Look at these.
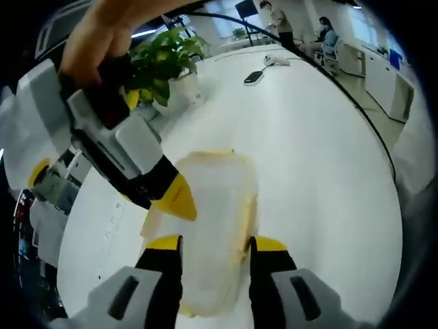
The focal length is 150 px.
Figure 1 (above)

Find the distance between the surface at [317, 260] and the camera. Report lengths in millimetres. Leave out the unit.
115
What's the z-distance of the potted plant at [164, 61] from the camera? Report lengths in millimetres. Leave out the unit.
311
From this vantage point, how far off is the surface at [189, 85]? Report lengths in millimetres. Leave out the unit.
398
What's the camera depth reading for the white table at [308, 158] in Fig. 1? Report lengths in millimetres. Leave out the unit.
200
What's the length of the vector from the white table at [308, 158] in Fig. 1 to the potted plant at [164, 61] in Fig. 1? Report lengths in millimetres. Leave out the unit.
432
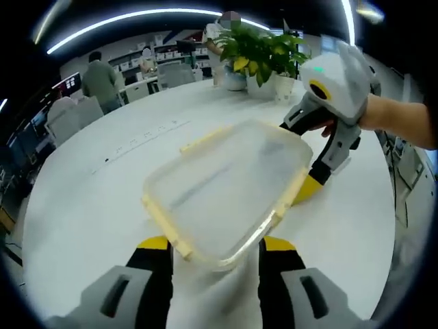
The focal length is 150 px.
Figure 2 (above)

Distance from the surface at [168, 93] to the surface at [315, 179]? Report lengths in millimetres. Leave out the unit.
806
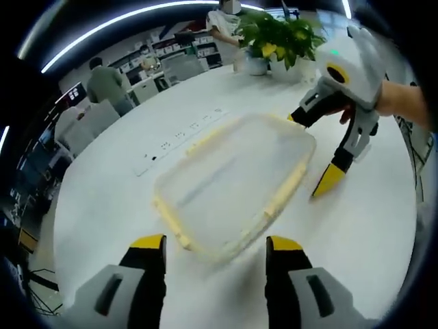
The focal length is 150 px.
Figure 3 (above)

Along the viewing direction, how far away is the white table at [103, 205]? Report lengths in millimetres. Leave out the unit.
241
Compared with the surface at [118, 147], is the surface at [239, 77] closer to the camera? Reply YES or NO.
NO
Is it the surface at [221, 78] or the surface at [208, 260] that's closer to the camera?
surface at [208, 260]
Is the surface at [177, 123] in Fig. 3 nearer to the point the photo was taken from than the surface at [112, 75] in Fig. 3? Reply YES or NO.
YES
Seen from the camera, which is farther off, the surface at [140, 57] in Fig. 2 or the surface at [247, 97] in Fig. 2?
surface at [140, 57] in Fig. 2
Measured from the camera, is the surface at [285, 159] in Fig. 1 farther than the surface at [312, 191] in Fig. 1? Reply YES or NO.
YES
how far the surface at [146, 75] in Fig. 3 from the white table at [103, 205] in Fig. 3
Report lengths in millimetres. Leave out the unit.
4447
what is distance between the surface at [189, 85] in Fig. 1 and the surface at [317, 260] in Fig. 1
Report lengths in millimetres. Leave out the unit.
512
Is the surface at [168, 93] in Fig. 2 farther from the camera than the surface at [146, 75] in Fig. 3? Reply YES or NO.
NO
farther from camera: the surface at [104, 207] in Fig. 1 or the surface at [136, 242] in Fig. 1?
surface at [104, 207] in Fig. 1
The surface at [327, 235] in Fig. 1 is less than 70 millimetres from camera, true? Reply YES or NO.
NO
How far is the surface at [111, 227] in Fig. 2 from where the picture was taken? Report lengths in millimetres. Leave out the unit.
154
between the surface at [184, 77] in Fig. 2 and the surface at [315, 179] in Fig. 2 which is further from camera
surface at [184, 77] in Fig. 2
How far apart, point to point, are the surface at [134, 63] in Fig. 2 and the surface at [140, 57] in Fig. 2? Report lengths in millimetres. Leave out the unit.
311
